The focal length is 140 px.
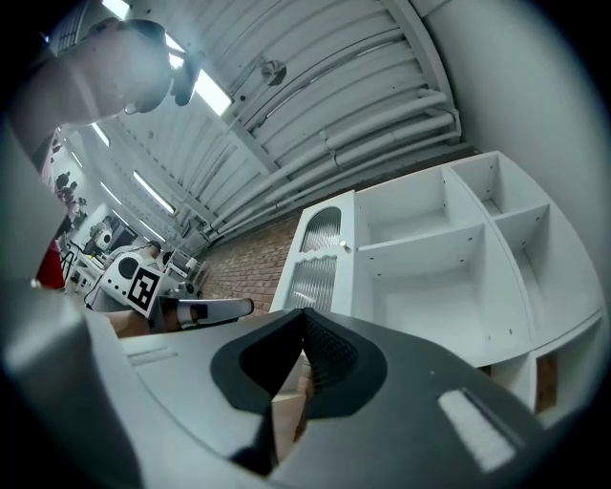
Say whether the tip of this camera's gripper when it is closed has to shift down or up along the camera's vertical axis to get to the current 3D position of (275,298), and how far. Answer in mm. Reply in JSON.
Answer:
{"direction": "down", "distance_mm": 166}

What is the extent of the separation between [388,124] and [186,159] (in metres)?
2.753

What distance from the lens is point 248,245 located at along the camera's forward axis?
1.795 m

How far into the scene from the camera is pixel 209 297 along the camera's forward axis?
1.596 meters

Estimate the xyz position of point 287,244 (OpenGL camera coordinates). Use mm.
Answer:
(-165, -50, -1275)

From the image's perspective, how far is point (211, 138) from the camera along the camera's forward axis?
143.6 centimetres

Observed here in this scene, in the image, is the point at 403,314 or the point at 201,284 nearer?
the point at 403,314

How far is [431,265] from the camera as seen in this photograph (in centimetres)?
41.5

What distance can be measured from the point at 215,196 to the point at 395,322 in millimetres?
2895

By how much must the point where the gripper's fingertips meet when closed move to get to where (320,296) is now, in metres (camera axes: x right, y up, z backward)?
(0.050, -0.125, -0.323)

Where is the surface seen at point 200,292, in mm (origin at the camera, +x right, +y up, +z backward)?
(-1643, -833, -1887)

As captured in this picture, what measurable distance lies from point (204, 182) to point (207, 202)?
0.520m

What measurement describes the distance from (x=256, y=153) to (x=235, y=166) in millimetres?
560

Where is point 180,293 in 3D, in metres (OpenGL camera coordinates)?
(-0.181, -0.079, -0.163)

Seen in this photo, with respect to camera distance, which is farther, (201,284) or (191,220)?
(191,220)

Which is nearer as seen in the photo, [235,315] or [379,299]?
[235,315]

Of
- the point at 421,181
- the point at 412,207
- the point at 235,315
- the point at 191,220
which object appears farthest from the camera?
the point at 191,220

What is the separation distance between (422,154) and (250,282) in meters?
1.903

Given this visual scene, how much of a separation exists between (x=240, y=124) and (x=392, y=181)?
5.418 ft

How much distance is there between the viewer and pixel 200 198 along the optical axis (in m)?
2.401

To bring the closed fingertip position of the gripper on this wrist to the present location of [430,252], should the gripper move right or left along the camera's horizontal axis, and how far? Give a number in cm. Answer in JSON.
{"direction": "right", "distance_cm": 39.3}

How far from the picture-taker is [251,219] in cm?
190.8

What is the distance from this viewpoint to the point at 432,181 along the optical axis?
47.5 cm

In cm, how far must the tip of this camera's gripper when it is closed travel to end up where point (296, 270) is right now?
45.4

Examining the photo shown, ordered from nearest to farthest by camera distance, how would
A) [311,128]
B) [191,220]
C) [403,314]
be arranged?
[403,314] < [311,128] < [191,220]

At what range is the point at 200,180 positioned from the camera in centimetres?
202.9

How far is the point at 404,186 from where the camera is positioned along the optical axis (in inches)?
21.24
